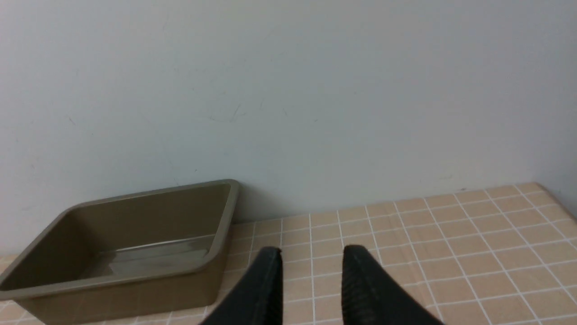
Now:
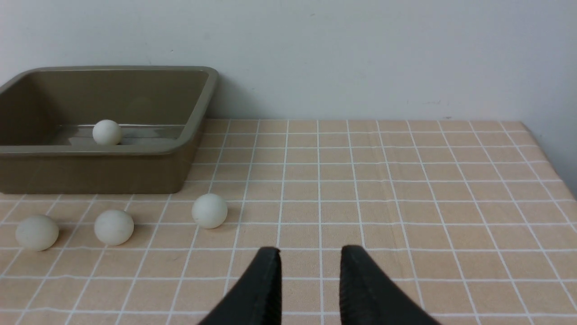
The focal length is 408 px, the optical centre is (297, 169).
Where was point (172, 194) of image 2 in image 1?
[208, 306]
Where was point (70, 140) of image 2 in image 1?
[110, 266]
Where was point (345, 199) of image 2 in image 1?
hidden
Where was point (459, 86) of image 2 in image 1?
[466, 159]
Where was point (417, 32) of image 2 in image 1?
[413, 118]
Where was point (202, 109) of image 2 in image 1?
[227, 220]
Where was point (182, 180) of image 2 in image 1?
[216, 290]
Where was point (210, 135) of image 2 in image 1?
[238, 241]
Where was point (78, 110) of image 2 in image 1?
[116, 236]
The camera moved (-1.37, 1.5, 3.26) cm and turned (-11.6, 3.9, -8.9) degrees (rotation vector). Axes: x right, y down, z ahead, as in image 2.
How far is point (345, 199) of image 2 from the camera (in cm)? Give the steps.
Match in image 1: hidden, so can't triangulate
Depth by eye: about 52.2 cm
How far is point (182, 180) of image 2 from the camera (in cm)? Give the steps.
Match in image 1: (216, 290)
Lens distortion: small
Corrected for the turn = (216, 290) rotated by (11.6, -3.9, 8.9) degrees = (179, 190)
Parallax in y = 190 - 180 = 10 px
Pixels from centre = 190 - 169 = 21 px
Depth = (focal length * move down - pixels from centre * move ahead) / parallax = (408 * 1.5 - 21 * 3.26) / 10 = (612 - 68.46) / 10 = 543.54 / 10 = 54.4 cm
